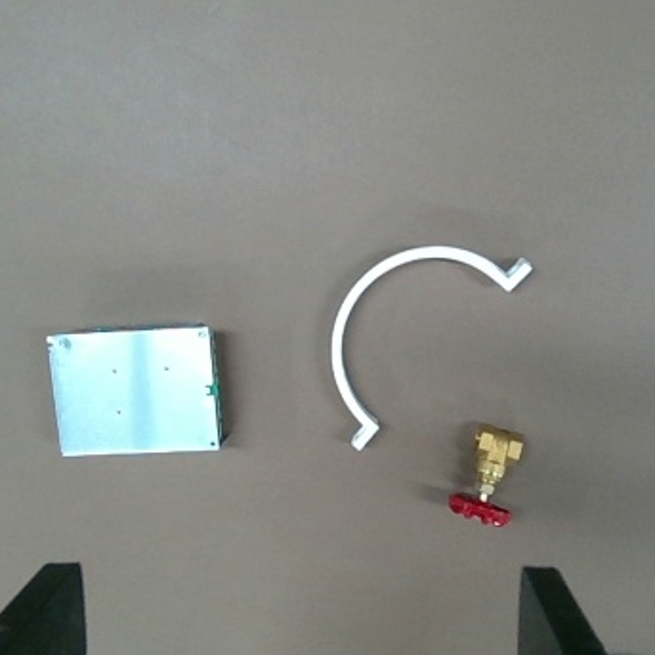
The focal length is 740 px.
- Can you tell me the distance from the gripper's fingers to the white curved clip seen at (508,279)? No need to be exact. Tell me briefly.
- My estimate: 0.44 meters.
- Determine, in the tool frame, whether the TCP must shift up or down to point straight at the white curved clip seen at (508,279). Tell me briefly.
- Move the gripper up.
